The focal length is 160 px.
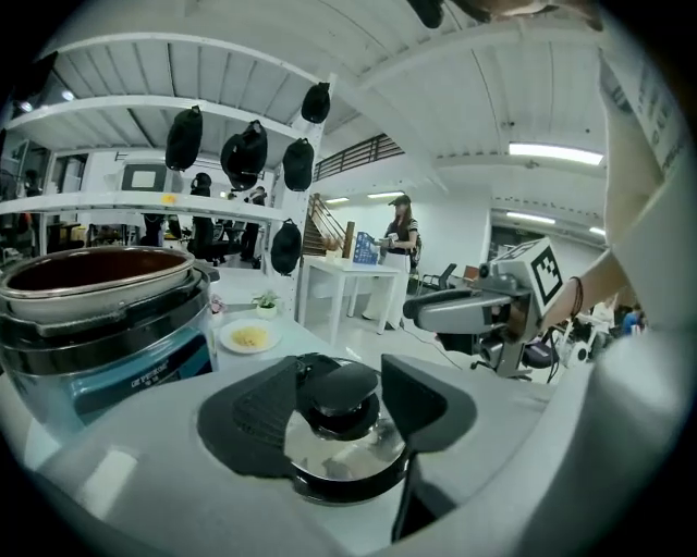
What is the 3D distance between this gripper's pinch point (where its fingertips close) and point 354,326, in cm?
192.9

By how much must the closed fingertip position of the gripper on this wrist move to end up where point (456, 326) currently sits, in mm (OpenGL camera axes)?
(95, 7, -19)

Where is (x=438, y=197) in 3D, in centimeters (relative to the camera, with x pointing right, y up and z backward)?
(243.9, 203.1, -366.2)

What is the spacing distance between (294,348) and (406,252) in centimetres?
167.9

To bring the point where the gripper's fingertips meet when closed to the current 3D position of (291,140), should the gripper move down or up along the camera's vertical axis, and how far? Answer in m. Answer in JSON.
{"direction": "up", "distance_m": 0.742}

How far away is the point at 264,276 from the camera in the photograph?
1107 millimetres

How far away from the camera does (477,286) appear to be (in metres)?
0.184

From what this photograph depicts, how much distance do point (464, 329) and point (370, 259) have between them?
158.0 cm

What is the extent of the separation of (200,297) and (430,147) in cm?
356.6

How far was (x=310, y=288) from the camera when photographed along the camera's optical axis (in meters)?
1.818

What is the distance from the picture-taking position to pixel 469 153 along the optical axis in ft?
6.697

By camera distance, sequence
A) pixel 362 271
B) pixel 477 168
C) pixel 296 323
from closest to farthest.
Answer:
pixel 296 323 < pixel 362 271 < pixel 477 168

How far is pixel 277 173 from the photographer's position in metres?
1.126

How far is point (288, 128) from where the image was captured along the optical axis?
24.19 inches

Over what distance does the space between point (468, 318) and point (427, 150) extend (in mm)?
3533

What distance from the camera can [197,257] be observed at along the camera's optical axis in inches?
52.77

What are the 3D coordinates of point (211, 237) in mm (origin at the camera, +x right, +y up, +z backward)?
(-1316, 384, -1366)

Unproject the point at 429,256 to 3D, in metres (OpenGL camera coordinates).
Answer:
(2.159, 0.500, -3.841)

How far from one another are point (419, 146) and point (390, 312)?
2807mm

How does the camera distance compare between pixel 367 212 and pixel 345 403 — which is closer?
pixel 345 403

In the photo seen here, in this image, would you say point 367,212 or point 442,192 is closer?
point 442,192

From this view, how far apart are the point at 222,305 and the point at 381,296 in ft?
6.227

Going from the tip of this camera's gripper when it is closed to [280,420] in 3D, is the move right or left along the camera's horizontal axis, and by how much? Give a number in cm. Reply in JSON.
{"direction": "left", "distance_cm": 4.1}

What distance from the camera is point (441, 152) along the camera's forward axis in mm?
2317

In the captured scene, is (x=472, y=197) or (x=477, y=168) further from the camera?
(x=472, y=197)

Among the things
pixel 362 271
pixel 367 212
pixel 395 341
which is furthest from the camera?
pixel 367 212

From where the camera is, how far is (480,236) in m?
3.107
